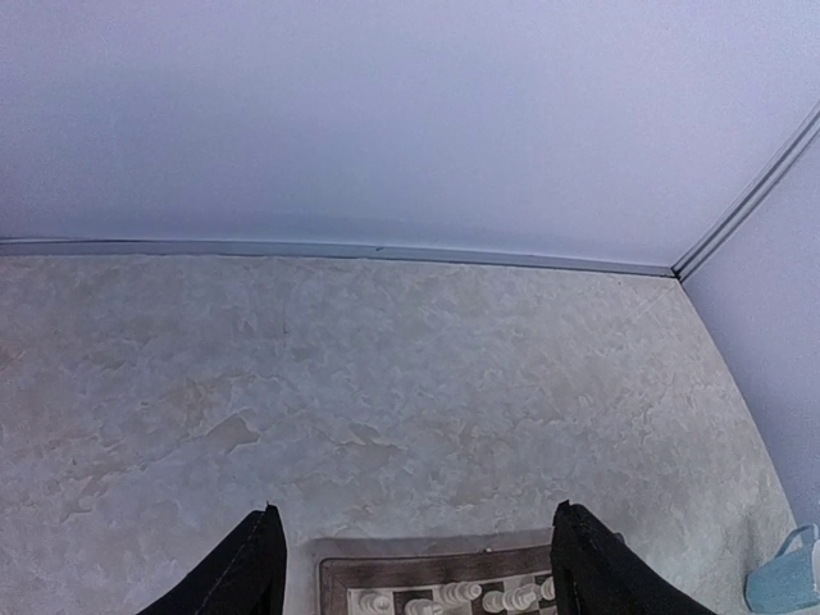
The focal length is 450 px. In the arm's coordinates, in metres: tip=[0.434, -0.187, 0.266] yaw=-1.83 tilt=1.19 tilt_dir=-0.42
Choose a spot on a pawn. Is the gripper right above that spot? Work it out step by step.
Pawn: at (456, 595)
Spot straight below the gripper: (293, 593)
Gap right in the image ≈ 0.119 m
Gap up in the image ≈ 0.003 m
Image right, in the arm's axes = (cos(yaw), sin(yaw)) = (cos(-1.83), sin(-1.83)) = (-0.256, -0.967)
Image up, in the arm's axes = (-sin(yaw), cos(yaw)) = (0.967, -0.256)
Move = gap right × image right + gap up × image up = 0.119 × (-0.256, -0.967) + 0.003 × (0.967, -0.256) = (-0.028, -0.116) m
New position = tip + move = (0.434, -0.187) + (-0.028, -0.116) = (0.406, -0.303) m
Length of the move = √((-0.028)² + (-0.116)²) = 0.119 m
Lined up (within 0.02 m)? 0.119 ≥ 0.02, so no
